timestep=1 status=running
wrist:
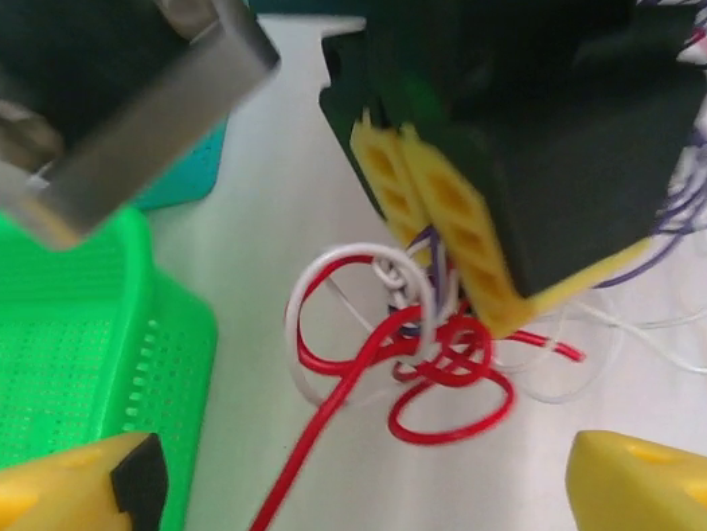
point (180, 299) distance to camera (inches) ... 12
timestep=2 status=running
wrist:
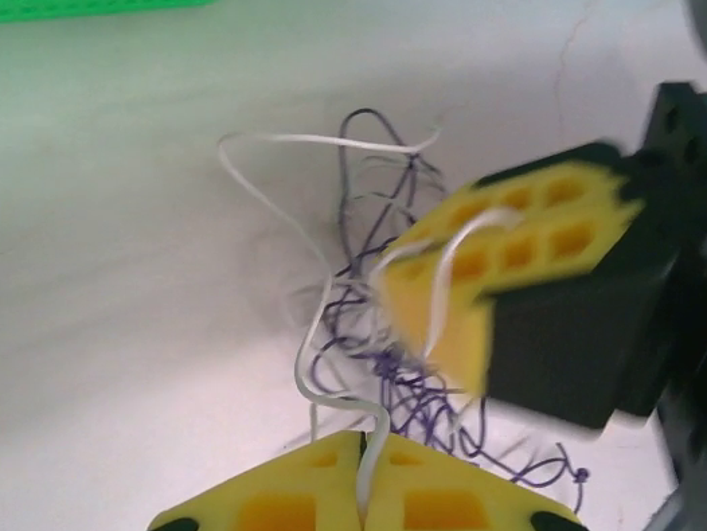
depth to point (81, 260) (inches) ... 7
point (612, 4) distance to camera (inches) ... 17
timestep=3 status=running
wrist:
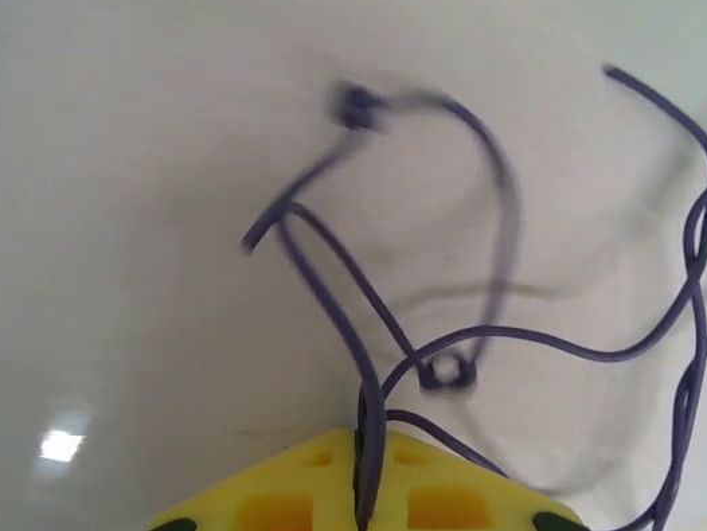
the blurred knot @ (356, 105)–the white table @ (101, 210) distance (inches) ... 2
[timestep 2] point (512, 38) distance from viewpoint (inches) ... 14
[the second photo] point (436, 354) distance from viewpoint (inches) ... 5
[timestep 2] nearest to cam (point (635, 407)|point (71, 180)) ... point (635, 407)
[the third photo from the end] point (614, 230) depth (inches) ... 4
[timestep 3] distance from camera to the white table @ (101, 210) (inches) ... 3
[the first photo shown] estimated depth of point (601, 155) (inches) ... 4
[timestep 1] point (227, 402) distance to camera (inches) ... 13
